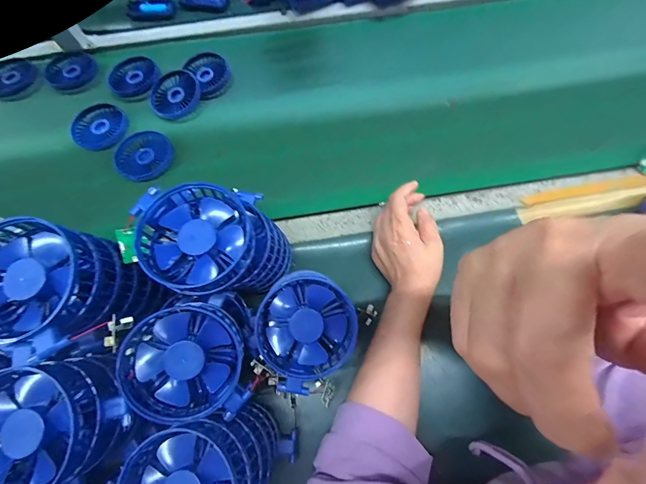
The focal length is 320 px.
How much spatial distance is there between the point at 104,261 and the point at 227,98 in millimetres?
390

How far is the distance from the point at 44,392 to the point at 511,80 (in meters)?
0.753

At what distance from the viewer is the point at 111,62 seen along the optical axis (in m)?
0.564

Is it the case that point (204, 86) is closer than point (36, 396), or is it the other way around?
point (36, 396)

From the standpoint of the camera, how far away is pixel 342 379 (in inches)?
15.34

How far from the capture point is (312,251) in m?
0.424

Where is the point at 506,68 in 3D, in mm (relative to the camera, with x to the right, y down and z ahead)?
(326, -308, 565)

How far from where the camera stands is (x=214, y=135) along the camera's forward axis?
0.534 meters

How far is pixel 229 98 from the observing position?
0.548 m

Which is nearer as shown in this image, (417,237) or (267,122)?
(417,237)

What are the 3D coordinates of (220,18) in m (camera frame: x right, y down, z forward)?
(-0.190, -0.414, 0.589)

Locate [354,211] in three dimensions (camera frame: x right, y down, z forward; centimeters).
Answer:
(4.5, -4.3, 44.6)

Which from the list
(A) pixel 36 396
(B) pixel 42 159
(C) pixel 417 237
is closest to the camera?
(A) pixel 36 396

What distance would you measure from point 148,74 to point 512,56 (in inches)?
25.29

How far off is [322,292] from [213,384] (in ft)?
0.408

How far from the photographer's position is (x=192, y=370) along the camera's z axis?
260 millimetres

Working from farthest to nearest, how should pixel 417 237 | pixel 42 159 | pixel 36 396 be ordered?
pixel 42 159 > pixel 417 237 > pixel 36 396

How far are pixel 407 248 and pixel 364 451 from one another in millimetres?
206

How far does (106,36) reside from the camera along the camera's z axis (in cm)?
57.5

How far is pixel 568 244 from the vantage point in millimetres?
110

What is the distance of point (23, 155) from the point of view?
51.5 cm

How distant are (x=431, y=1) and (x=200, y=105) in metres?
0.465

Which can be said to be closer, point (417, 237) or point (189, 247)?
point (189, 247)
